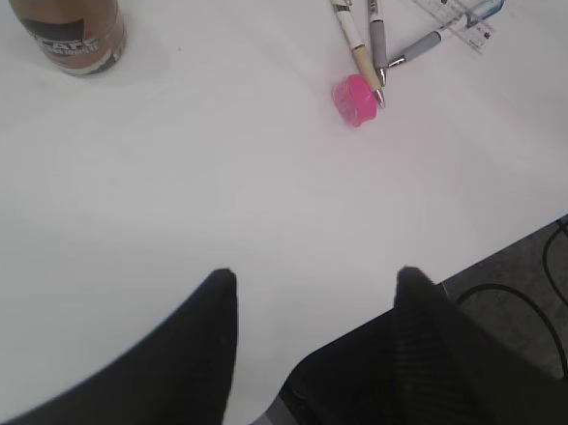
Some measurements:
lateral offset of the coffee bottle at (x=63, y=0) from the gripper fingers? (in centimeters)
Left: 13.2 cm
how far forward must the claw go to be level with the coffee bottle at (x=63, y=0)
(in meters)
Around 0.166 m
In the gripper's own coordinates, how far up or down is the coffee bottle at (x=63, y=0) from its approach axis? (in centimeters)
Up: 6.9 cm
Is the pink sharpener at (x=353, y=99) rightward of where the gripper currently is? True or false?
True
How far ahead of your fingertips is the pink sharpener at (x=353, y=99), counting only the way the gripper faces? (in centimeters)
Around 26.0 cm
